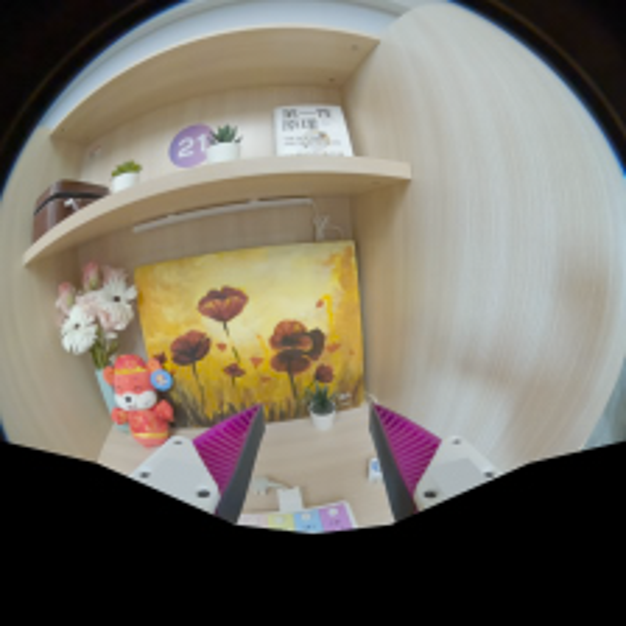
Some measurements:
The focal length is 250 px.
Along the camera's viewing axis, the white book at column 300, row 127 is 0.398 meters out.
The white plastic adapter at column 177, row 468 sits 0.071 meters from the camera.
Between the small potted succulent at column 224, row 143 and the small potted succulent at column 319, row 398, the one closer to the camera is the small potted succulent at column 224, row 143.
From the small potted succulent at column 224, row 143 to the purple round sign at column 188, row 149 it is 0.224 meters.
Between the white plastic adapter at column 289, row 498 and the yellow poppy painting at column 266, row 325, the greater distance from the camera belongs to the yellow poppy painting.
